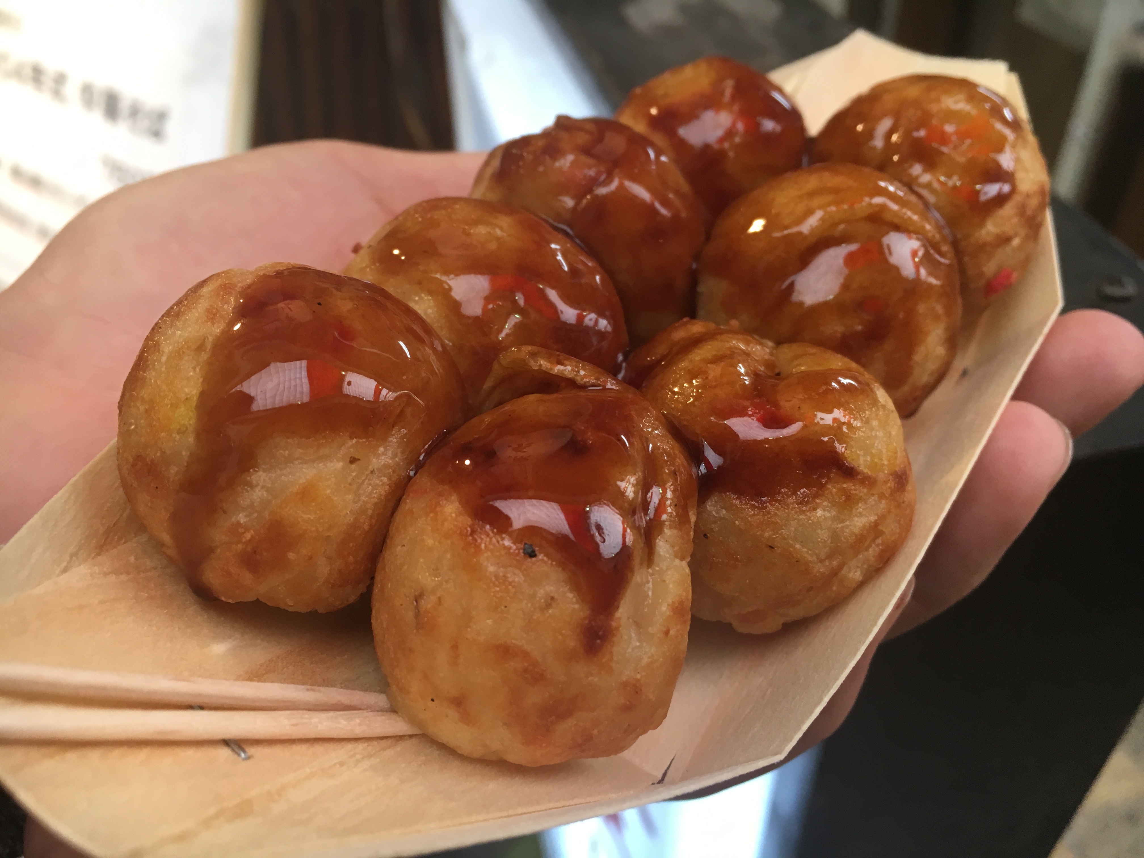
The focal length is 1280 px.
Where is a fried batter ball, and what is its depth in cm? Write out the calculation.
Pixel: (541, 577)
Endpoints: (486, 755), (596, 371)
Apparent size = sqrt((596 - 486)^2 + (755 - 371)^2) = 399 px
Physical size: about 4.8 cm
Distance = focal length * physical size / apparent size = 1280 * 4.8 / 399 = 15.4 cm
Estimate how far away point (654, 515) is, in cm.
15.7
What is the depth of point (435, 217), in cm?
18.6
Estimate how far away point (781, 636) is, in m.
0.185
